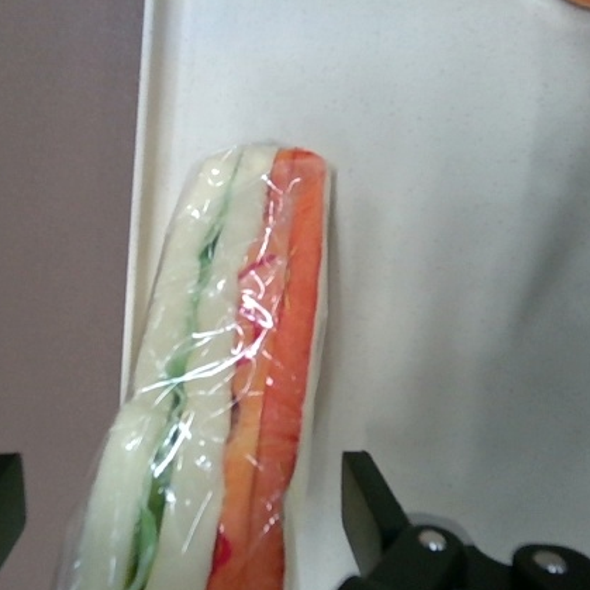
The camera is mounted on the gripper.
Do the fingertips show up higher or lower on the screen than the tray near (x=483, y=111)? lower
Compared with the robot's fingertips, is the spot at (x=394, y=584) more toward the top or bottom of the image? bottom
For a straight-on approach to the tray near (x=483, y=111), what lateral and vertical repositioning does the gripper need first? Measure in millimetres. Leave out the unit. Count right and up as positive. 94, 102
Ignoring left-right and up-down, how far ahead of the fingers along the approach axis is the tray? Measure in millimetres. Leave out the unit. 33
